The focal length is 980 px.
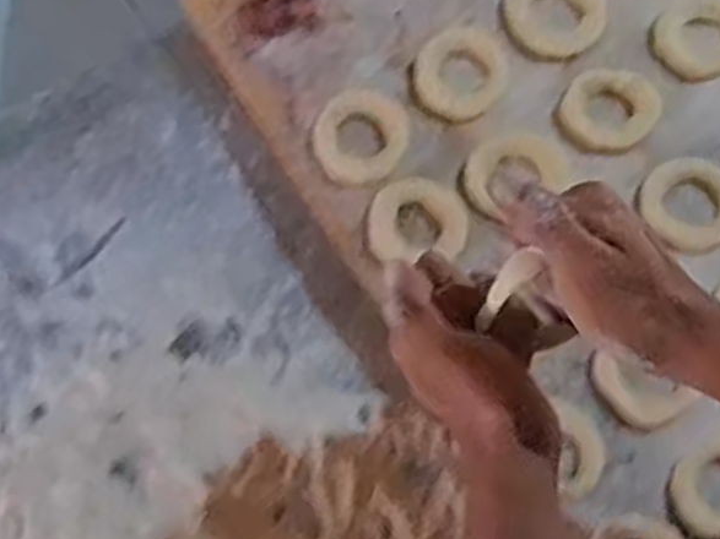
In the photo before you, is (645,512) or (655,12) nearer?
(645,512)

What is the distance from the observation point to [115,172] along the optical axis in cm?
70.0

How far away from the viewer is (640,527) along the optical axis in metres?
0.516

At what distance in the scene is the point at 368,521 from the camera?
1.913 feet

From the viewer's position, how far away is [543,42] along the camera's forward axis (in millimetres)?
654

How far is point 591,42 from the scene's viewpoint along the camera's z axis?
648mm

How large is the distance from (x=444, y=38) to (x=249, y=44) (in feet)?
0.419

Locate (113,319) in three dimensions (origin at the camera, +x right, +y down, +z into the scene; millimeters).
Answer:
(-152, 33, 659)

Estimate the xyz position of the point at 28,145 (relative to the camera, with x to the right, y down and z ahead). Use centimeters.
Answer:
(-21.6, -8.1, 71.6)

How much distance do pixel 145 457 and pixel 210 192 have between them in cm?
18.1

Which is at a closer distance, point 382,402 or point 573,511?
point 573,511

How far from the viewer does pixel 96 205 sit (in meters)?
0.691

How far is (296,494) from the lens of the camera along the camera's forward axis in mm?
591

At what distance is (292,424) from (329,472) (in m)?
0.038

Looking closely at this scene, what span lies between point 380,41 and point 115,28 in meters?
1.374

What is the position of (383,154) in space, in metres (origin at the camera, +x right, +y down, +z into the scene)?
(0.017, -0.073, 0.641)

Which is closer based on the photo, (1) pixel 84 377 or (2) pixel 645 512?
(2) pixel 645 512

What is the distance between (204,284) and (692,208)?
1.034ft

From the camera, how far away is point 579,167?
2.013 feet

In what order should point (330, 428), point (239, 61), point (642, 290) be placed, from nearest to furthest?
point (642, 290), point (330, 428), point (239, 61)

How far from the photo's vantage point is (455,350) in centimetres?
45.2

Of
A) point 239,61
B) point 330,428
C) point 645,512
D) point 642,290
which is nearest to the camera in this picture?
point 642,290

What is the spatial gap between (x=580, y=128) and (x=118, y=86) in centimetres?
32.2
